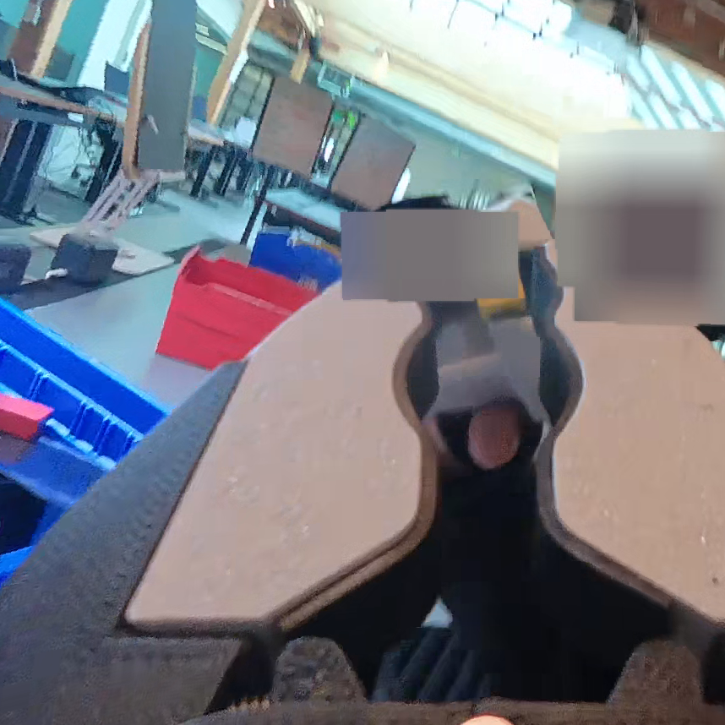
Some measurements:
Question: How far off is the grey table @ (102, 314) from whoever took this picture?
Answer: roughly 36.9 in

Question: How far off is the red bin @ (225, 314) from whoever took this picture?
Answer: roughly 33.8 in

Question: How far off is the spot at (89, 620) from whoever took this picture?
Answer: roughly 2.8 in

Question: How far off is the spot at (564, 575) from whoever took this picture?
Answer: roughly 2.8 in

